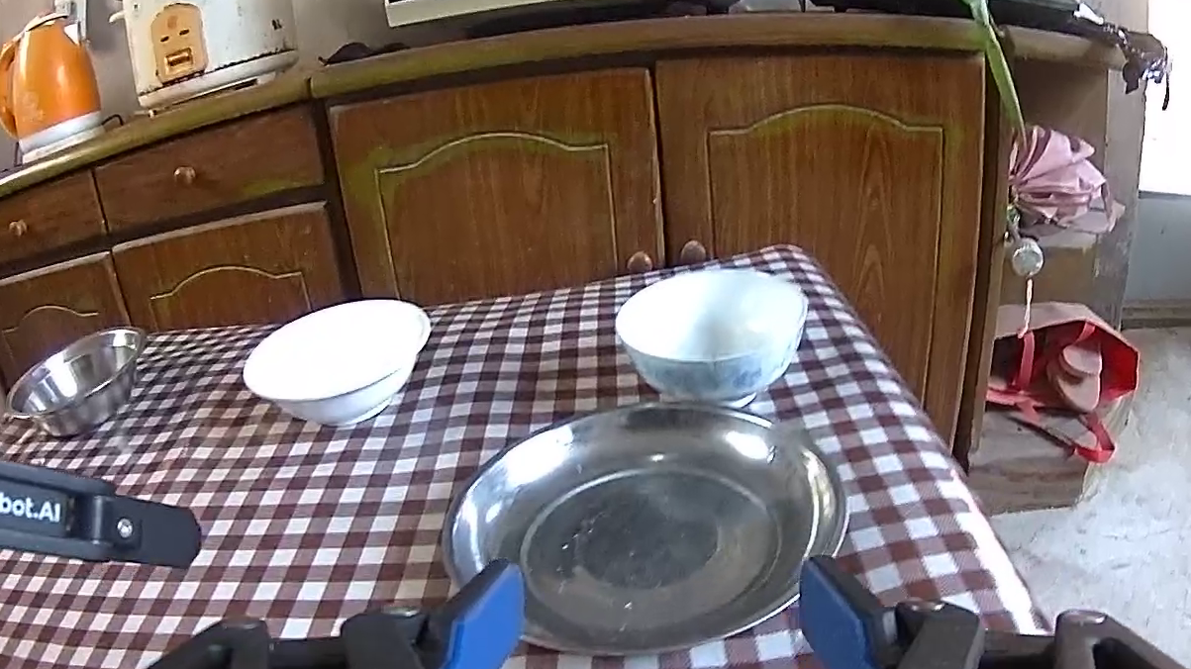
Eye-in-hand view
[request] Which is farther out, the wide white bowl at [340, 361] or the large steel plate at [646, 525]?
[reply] the wide white bowl
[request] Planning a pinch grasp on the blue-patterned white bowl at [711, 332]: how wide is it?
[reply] 12.3 cm
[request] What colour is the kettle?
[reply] Orange and white
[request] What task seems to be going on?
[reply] A gripper seems to be about to handle the dishes on a table.
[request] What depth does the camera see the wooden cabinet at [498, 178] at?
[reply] 78.2 cm
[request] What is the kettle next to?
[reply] The rice cooker
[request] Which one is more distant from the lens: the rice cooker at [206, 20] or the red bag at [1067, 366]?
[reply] the red bag
